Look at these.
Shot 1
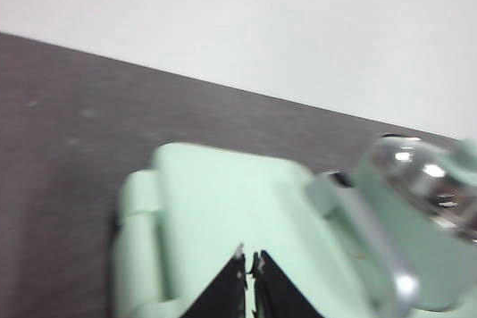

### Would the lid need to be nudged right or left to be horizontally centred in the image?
left

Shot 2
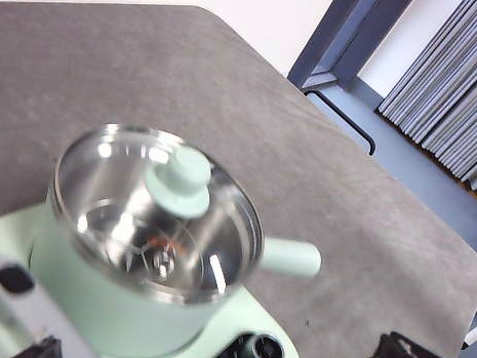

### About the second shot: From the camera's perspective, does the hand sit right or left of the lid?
right

